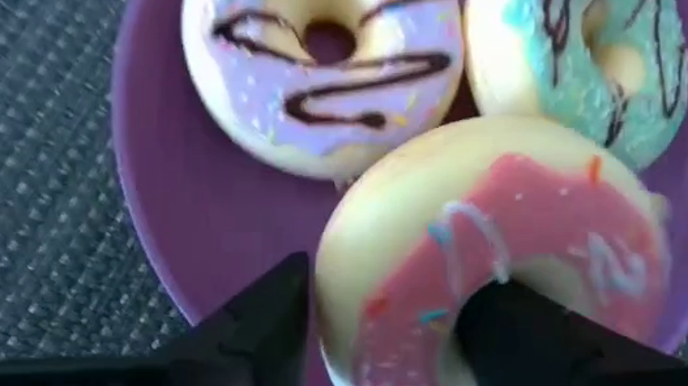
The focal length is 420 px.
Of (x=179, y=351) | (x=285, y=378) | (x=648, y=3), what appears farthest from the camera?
(x=648, y=3)

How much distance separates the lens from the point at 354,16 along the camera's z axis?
138 mm

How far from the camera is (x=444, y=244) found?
0.078 metres

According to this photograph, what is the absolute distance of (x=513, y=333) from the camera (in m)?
0.075

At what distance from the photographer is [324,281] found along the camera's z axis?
0.279 ft

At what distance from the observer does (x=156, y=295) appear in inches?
6.05

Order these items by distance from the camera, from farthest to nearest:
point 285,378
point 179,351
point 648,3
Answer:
point 648,3
point 285,378
point 179,351

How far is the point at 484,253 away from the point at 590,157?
1.15 inches

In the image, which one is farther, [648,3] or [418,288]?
[648,3]

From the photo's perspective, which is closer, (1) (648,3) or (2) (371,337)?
(2) (371,337)

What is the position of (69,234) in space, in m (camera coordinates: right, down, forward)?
(-0.099, 0.015, 0.151)

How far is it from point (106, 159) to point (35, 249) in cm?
3.9

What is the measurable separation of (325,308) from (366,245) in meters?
0.016

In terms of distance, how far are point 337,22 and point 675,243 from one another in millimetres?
144

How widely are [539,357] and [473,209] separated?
0.027 meters

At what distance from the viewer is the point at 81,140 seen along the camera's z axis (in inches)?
6.16

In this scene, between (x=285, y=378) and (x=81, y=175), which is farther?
(x=81, y=175)

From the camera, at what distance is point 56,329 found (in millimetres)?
146

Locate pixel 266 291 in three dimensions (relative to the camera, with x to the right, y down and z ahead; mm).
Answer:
(-15, 19, 81)

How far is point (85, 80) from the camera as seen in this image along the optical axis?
0.160 meters

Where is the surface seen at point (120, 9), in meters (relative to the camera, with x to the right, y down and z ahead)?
(-0.087, -0.072, 0.166)

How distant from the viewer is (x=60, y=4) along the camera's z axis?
6.39 inches
